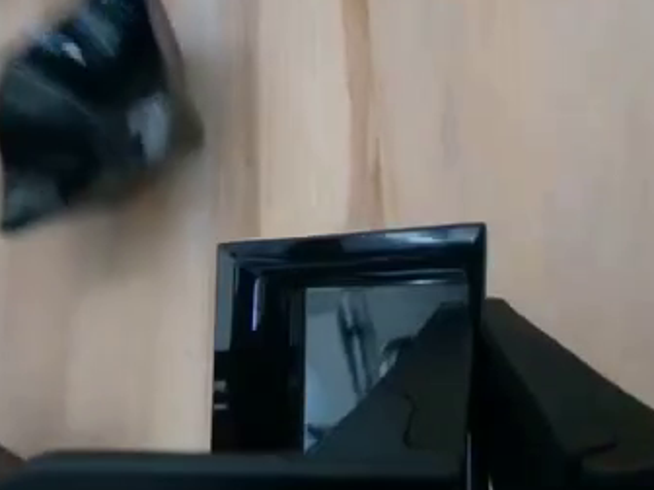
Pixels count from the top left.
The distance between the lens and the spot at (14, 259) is 28.8 cm.
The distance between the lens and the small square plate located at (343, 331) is 12.6 cm.
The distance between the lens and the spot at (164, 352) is 22.8 cm.
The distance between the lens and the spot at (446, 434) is 6.1 cm.
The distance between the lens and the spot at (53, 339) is 26.2 cm.
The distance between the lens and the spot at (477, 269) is 10.7 cm.
